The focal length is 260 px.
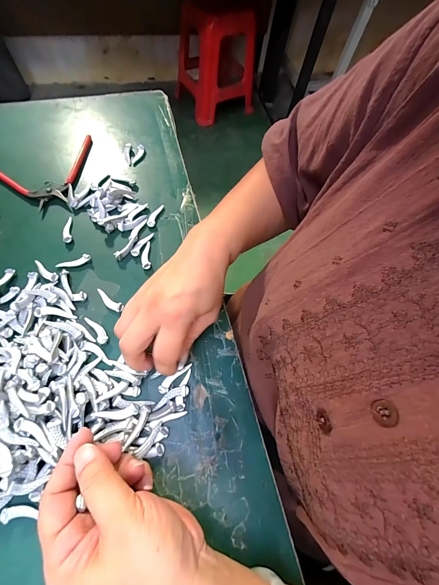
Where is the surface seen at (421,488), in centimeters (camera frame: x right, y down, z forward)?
(9.7, 9.4, 13.1)

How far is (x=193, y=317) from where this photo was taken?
219 mm

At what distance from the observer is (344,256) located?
0.175m

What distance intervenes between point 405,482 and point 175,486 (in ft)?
0.572

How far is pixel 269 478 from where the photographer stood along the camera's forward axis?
9.19 inches

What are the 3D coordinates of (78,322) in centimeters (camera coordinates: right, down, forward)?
(-15.2, 3.2, 27.6)

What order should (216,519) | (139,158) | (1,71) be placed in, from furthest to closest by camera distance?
(1,71)
(139,158)
(216,519)

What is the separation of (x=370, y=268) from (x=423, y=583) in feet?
0.512

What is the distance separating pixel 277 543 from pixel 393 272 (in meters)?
0.229

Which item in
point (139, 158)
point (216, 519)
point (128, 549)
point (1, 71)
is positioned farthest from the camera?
point (1, 71)

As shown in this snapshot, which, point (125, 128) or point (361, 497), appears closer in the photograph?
point (361, 497)

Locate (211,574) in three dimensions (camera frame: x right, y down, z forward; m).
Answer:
(-0.005, 0.165, 0.155)

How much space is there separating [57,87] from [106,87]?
283 millimetres

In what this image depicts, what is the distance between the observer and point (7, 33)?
127.8 centimetres

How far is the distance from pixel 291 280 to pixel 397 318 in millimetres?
75

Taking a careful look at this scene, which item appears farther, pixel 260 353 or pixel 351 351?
pixel 260 353

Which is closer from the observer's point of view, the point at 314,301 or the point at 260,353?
the point at 314,301

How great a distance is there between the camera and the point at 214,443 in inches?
9.45

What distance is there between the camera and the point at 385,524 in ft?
0.458

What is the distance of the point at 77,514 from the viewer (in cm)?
15.9

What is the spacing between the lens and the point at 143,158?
39.1cm

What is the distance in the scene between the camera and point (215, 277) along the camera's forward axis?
0.237 meters

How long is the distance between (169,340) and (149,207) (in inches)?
8.46
